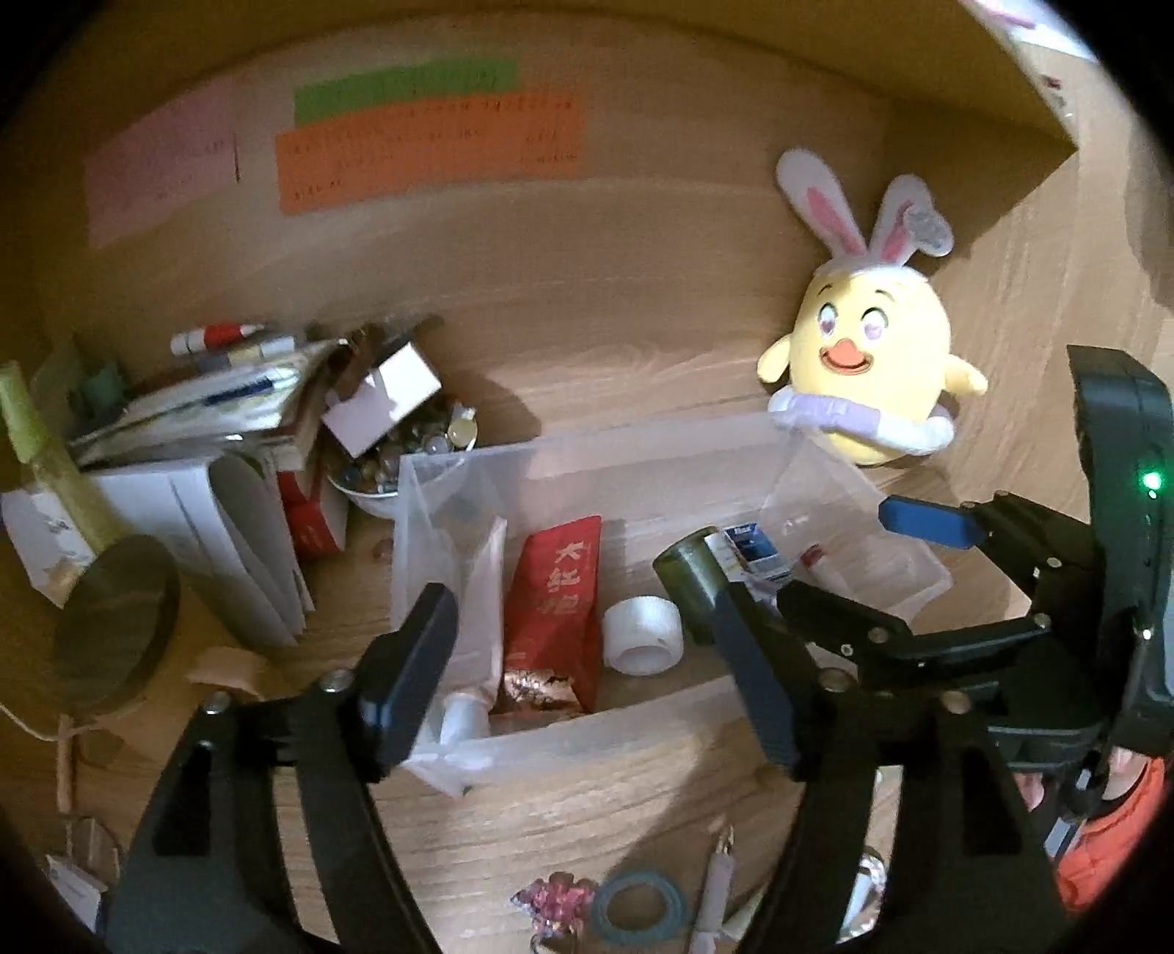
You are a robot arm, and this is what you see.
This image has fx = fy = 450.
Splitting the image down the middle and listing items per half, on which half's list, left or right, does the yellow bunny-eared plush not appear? left
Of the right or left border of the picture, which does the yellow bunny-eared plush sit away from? left
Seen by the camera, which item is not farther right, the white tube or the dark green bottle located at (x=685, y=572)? the white tube
